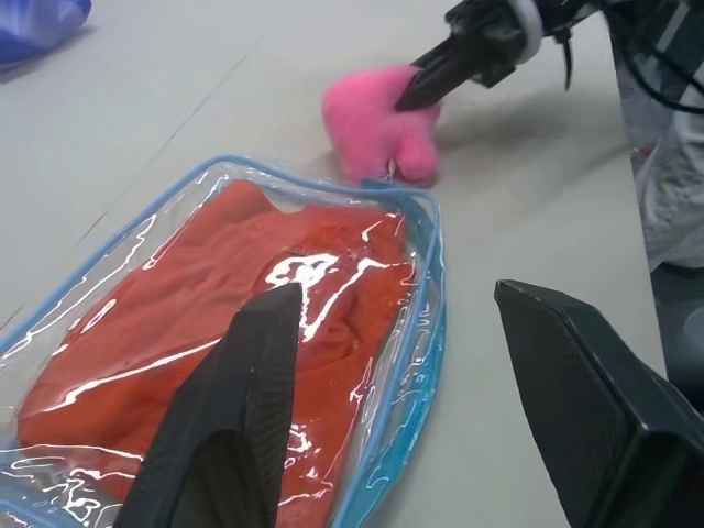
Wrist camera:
- What depth would a depth sensor at the camera report for the spot at [321, 438]? Tell me briefly.
- Estimated at 0.188 metres.
- Do you think the spot at [418, 420] or the spot at [263, 218] is closer to the camera? Tell me briefly.
- the spot at [418, 420]
- Which is closest to the camera between the spot at [122, 471] and the spot at [106, 334]? Tell me briefly.
- The spot at [122, 471] sits closer.
- Is the spot at [226, 386] less than 0.1 metres away from where the picture was taken?
- Yes.
- If you measured straight from the spot at [394, 262] to the spot at [321, 438] with a ruler, what would you get? Tell me briefly.
- It's about 0.112 metres.
- For the log: distance between the spot at [418, 420] and the spot at [106, 334]? Tell me briefly.
- Roughly 0.165 metres in a straight line.
